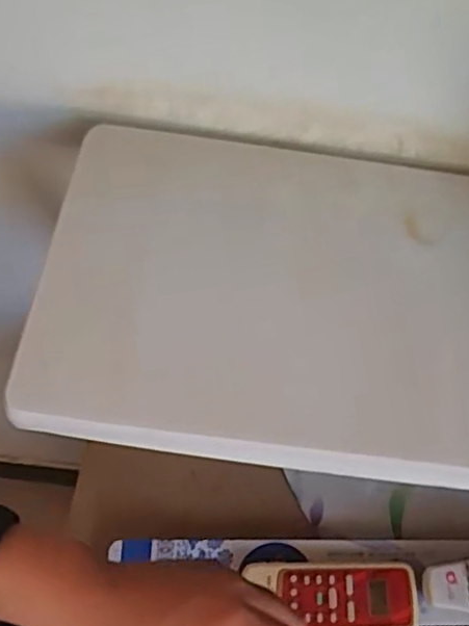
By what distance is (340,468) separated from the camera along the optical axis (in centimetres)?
32.8

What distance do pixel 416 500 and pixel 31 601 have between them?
31.2 cm

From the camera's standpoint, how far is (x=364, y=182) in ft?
1.34

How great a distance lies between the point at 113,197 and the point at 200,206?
0.05 m

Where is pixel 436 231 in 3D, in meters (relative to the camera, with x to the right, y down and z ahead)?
(0.122, -0.049, 0.389)

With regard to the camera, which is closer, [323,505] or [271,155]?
[271,155]

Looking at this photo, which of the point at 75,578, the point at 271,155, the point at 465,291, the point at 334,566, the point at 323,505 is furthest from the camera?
the point at 323,505

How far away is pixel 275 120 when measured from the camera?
0.42 m

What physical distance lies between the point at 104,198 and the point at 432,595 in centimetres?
36.3

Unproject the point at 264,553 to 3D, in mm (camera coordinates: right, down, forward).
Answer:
(24, 190, 500)

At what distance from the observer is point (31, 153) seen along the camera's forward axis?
1.635 feet

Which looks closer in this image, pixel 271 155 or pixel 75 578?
pixel 75 578

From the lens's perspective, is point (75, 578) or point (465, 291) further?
point (465, 291)

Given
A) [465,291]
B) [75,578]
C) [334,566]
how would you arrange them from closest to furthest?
[75,578], [465,291], [334,566]

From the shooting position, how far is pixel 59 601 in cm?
33.4

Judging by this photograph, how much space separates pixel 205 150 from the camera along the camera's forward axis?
426mm

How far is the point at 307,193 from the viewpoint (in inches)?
15.97

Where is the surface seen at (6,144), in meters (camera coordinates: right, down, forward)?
(-0.156, -0.116, 0.494)

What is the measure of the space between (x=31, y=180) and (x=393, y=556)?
0.40m

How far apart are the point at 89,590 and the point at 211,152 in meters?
0.27

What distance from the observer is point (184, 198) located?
1.346ft

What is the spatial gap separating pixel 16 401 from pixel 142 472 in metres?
0.22

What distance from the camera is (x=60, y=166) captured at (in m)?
0.50
